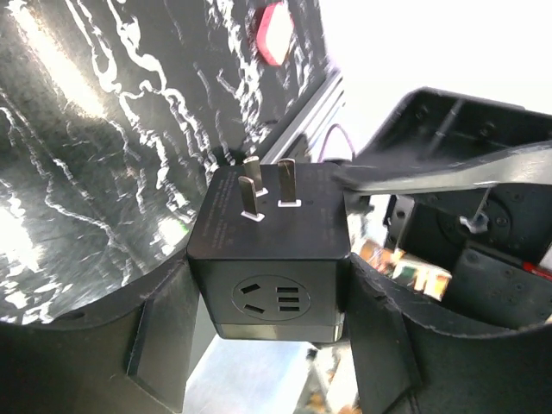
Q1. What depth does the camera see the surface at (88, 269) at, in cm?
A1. About 29.3 cm.

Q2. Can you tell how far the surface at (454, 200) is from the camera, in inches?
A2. About 6.8 in.

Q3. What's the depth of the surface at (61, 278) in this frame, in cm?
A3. About 27.4 cm.

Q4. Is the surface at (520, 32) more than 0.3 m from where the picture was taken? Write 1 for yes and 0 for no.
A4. 1

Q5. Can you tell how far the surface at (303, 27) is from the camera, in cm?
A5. About 54.7 cm.

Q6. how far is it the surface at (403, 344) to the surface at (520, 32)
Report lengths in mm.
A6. About 653 mm.

